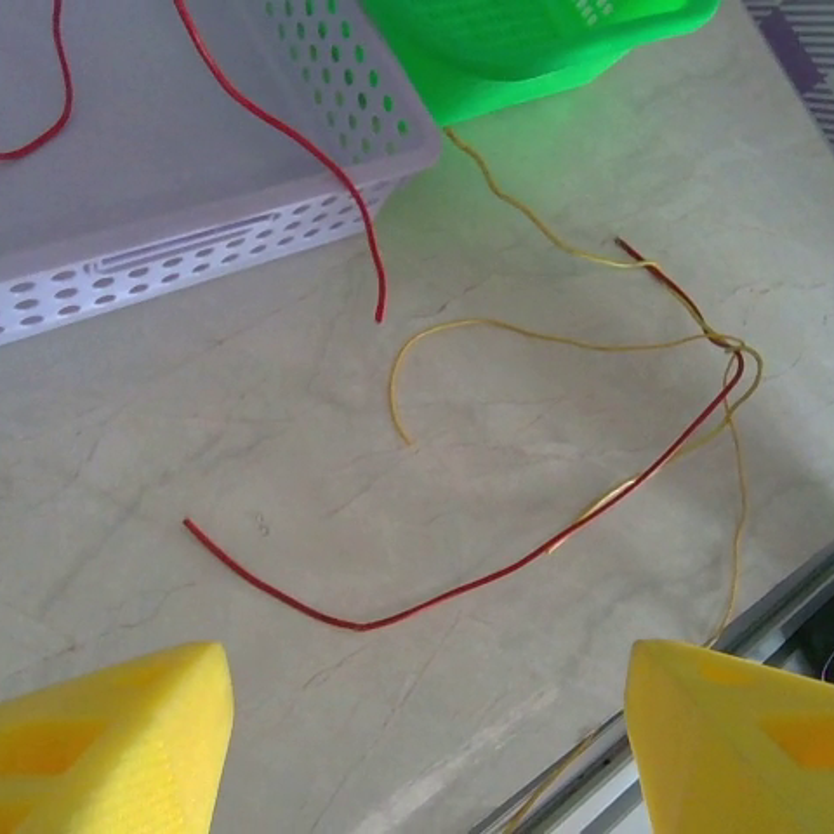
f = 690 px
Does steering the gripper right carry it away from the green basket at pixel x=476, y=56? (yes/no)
No

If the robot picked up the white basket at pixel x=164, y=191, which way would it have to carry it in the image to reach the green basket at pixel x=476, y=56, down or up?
Up

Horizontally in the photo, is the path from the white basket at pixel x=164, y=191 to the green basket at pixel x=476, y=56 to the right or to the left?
Right

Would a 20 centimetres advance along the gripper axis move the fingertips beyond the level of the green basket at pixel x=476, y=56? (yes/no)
No

